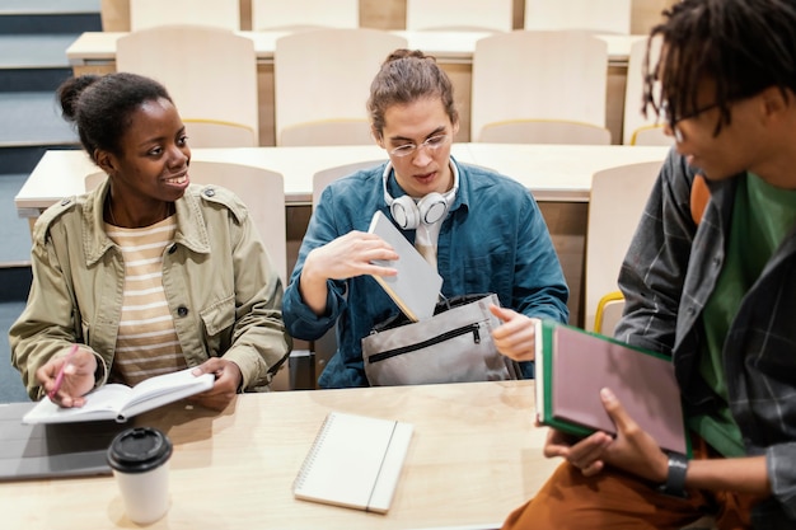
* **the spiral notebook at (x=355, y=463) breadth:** 0.17 meters
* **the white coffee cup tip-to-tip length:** 0.13 meters
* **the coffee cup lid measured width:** 0.09 meters
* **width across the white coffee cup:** 0.07 meters
